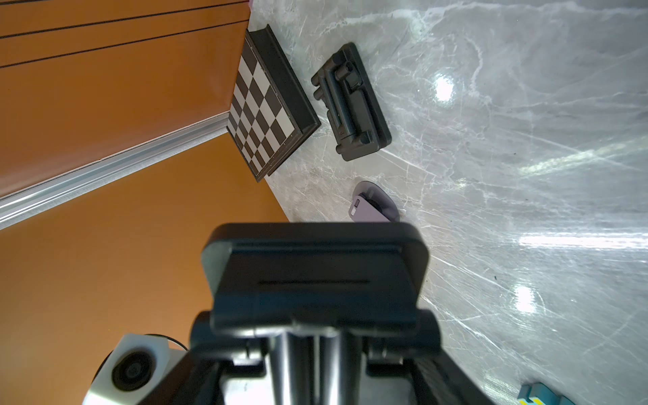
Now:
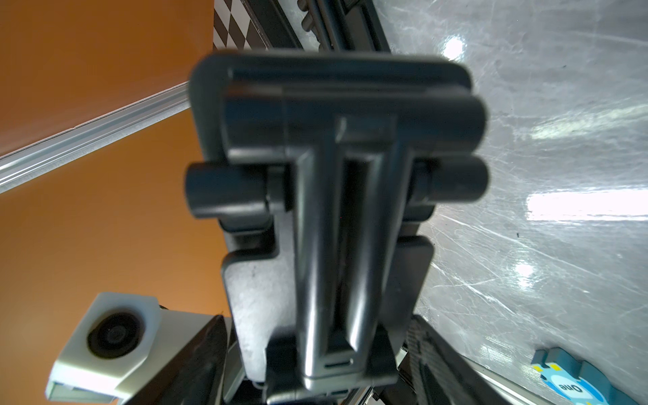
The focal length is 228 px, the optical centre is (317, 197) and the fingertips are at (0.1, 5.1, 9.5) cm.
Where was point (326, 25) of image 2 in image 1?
[333, 99]
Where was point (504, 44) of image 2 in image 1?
[471, 131]
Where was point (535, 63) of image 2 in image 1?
[494, 148]
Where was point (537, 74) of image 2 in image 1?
[496, 156]
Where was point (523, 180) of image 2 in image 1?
[494, 232]
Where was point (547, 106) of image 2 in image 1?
[506, 179]
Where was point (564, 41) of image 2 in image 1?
[512, 137]
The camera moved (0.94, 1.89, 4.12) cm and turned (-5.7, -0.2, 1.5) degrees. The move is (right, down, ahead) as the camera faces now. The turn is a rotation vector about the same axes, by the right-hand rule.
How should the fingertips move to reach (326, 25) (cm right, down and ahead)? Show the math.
In image 1: (333, 99)
Lens distortion: small
Corrected for the turn = (333, 99) rotated by (5.7, 0.2, -1.5) degrees = (332, 70)
Shift in y = 70 - 25 = 45 px
Pixels from centre = 70 - 197 = -127 px
Depth = (focal length * move down - pixels from centre * move ahead) / shift = (228 * 1.89 - (-127) * 4.12) / 45 = (430.92 - (-523.24)) / 45 = 954.16 / 45 = 21.2 cm
Right of the camera ~ 0.9 cm
Down from the camera ~ -14.9 cm
From the fingertips = (right, down, depth) - fingertips = (0.9, -14.9, 21.2) - (0.1, 5.1, 9.5) = (0.8, -20.0, 11.7) cm
Between the fingers? no
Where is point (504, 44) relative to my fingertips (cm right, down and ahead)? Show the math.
In image 1: (471, 131)
Lens distortion: small
Corrected for the turn = (471, 131) rotated by (5.7, 0.2, -1.5) degrees = (476, 101)
Shift in y = 101 - 44 = 57 px
Pixels from centre = 101 - 197 = -96 px
Depth = (focal length * move down - pixels from centre * move ahead) / shift = (228 * 1.89 - (-96) * 4.12) / 57 = (430.92 - (-395.52)) / 57 = 826.44 / 57 = 14.5 cm
Right of the camera ~ 12.0 cm
Down from the camera ~ -9.1 cm
From the fingertips = (right, down, depth) - fingertips = (12.0, -9.1, 14.5) - (0.1, 5.1, 9.5) = (11.9, -14.2, 5.0) cm
Between the fingers? no
